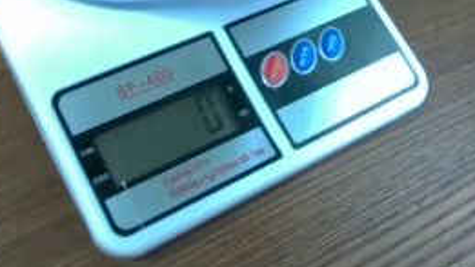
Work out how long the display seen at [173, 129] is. It's 52 millimeters long.
